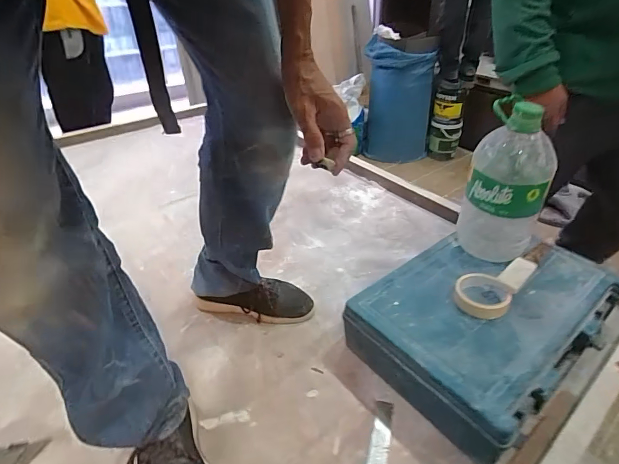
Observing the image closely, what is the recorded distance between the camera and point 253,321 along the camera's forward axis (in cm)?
85.0

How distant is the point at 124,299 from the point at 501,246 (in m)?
0.708

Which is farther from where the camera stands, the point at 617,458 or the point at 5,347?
the point at 617,458

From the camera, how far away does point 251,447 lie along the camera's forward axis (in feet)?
2.082

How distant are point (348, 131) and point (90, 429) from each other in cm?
46.4

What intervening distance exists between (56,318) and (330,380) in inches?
17.79

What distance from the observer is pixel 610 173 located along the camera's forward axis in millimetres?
1009

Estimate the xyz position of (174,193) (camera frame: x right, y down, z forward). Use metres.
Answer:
(-0.447, -0.129, 1.368)

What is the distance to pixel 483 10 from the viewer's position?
6.339 ft

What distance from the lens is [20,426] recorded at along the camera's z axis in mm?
688

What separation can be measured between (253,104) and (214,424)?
1.697ft

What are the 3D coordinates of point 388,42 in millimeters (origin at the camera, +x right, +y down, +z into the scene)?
(410, -970, 1971)

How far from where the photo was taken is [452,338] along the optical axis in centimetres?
63.3

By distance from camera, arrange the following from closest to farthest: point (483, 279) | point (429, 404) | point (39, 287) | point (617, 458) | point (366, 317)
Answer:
1. point (39, 287)
2. point (429, 404)
3. point (366, 317)
4. point (483, 279)
5. point (617, 458)

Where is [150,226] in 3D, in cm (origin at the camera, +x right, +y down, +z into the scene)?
(-51.1, -1.8, 133.3)

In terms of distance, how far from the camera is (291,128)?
0.549m

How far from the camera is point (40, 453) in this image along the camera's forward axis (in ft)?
2.120

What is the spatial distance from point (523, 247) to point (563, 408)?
0.321 metres

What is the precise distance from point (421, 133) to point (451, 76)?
36.3 cm

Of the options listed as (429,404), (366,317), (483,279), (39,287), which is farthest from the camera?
(483,279)

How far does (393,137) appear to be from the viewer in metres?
2.346

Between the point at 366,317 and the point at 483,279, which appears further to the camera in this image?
the point at 483,279

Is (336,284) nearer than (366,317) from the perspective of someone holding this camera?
No
